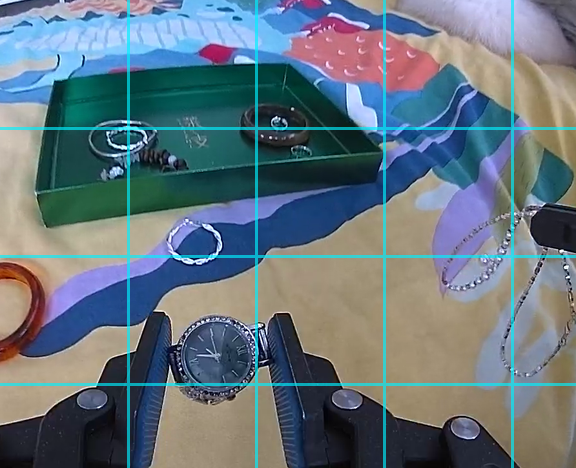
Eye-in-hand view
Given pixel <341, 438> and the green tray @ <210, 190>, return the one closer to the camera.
Looking at pixel <341, 438> and the green tray @ <210, 190>, the camera sits closer to pixel <341, 438>.
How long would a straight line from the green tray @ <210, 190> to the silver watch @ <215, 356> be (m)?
Taking depth into account, the green tray @ <210, 190> and the silver watch @ <215, 356> are 0.213 m apart.
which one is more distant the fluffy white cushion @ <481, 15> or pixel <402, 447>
Depth comparison of the fluffy white cushion @ <481, 15> and pixel <402, 447>: the farther is the fluffy white cushion @ <481, 15>.
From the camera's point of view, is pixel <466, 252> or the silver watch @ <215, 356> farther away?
Of the silver watch @ <215, 356> and pixel <466, 252>, the one farther from the camera is pixel <466, 252>.
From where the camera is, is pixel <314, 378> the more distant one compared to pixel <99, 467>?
Yes.
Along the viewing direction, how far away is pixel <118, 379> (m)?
The camera is separated from pixel <118, 379> by 0.084 m.
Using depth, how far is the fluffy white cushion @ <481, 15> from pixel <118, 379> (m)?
Straight-line distance, the fluffy white cushion @ <481, 15> to pixel <118, 379>: 0.642 m.
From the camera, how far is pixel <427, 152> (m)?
The depth at pixel <427, 152> is 0.419 m.
